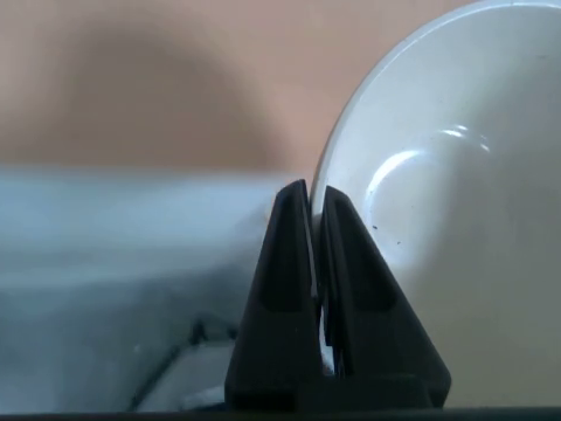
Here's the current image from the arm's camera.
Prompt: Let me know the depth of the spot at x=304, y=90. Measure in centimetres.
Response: ~26.1 cm.

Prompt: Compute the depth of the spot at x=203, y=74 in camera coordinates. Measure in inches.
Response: ~9.0 in.

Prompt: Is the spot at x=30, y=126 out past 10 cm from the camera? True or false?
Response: True.

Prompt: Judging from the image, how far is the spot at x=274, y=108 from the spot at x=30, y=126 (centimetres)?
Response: ~13.4 cm.

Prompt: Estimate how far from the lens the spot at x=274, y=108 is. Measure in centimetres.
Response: ~24.6 cm.

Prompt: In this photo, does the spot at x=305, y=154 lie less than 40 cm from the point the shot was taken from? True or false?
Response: True.

